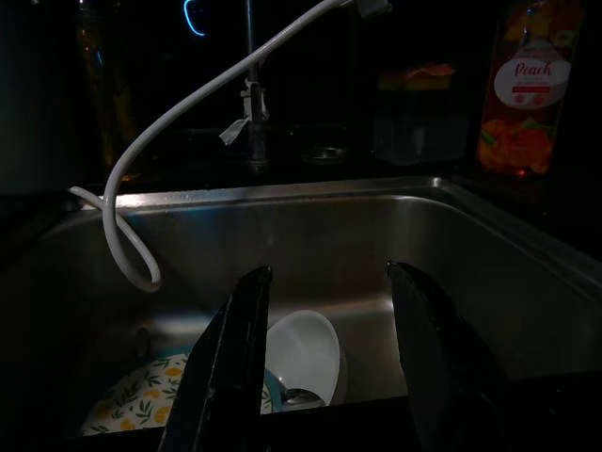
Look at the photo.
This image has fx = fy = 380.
1. By how much does the camera's distance to the surface at 423,139 exceed its distance to the surface at 393,283 in meters?
0.464 meters
2. What's the camera's distance to the surface at 311,388 in meters?
0.455 meters
3. Let me know the depth of the surface at 351,42. I need it in meters.
0.589 meters
4. Find the distance between the surface at 89,298 and the camera. I need it in meters.
0.503 meters
5. What is the distance between the camera and the surface at 127,385 in meters?
0.461 meters
6. In this picture, how far from the camera is the surface at 450,247 in meters?
0.512 meters
